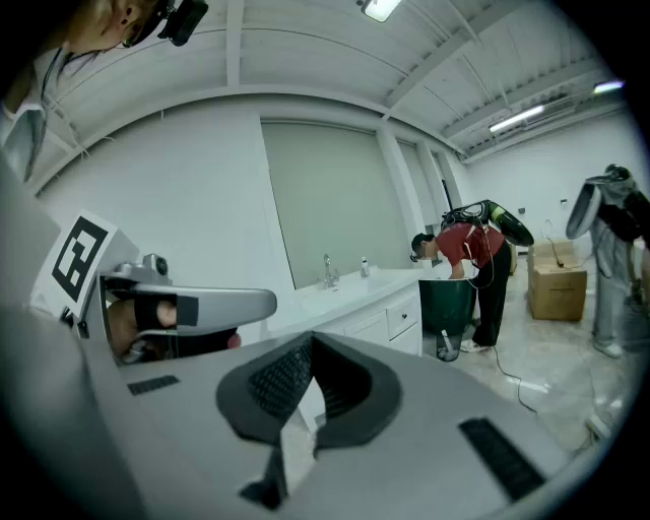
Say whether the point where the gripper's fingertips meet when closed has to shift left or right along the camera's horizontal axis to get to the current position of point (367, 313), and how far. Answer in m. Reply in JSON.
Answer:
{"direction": "right", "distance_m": 0.252}

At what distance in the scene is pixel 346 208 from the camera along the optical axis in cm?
147.7

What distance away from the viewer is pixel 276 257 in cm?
106.3

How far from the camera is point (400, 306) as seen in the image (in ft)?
2.798

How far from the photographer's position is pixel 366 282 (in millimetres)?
1070

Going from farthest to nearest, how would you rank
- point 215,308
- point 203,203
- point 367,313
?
point 203,203 → point 367,313 → point 215,308

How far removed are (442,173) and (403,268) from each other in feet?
8.108

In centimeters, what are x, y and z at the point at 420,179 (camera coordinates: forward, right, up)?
(206.3, 163.9, 132.3)

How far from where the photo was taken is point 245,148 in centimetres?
101.3

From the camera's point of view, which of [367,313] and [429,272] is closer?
[367,313]

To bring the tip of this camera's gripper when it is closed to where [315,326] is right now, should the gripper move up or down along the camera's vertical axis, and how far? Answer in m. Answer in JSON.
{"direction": "down", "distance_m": 0.239}

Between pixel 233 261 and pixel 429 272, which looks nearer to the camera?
pixel 233 261

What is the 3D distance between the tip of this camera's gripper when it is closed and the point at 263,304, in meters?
0.043

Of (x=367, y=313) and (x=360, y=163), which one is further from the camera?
(x=360, y=163)

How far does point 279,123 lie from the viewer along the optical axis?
4.150ft

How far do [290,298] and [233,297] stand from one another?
991 millimetres

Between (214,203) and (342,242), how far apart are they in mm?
1110

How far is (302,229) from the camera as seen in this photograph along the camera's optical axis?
4.267 feet

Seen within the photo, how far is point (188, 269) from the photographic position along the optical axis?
0.840 m

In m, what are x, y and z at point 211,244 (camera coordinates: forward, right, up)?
(0.909, -0.731, 0.110)

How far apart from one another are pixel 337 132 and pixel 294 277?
174.5cm

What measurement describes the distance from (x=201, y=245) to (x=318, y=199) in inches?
40.70

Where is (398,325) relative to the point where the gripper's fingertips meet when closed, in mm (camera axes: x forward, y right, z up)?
(745, 494, -351)

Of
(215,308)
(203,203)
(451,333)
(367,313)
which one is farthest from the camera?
(451,333)

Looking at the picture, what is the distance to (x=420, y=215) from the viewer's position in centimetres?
170.3

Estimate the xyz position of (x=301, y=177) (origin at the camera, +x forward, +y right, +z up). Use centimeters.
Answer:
(132.7, -17.8, 78.0)

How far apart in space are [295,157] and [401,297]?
4.905 feet
